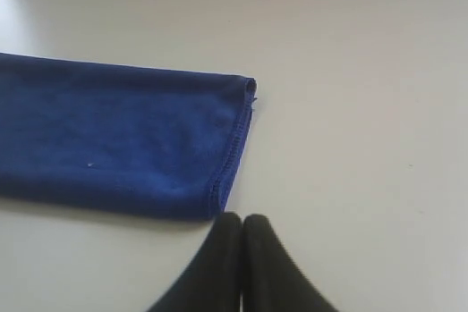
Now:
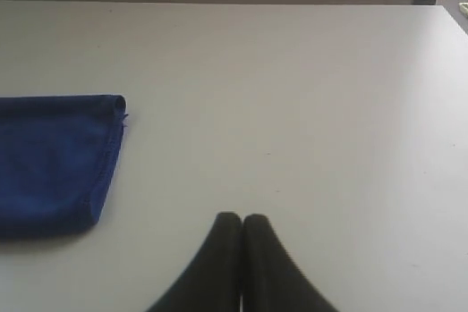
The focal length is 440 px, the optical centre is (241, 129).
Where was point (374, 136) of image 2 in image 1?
out of view
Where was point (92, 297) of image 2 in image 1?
hidden
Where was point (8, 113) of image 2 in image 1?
[144, 85]
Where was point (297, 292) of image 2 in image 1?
on the gripper
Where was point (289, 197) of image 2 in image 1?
[435, 220]
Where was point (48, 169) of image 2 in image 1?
[179, 147]
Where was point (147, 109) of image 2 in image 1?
[276, 94]
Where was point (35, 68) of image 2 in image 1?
[169, 38]
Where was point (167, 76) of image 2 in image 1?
[298, 59]
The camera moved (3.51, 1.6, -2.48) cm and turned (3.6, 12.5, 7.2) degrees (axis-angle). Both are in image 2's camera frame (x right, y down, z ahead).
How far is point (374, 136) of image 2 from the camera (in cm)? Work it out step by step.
Same point in image 1: out of view, so can't triangulate
Estimated depth ≈ 41.6 cm
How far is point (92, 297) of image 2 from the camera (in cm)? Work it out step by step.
Same point in image 1: hidden, so can't triangulate
Estimated depth ≈ 28.2 cm
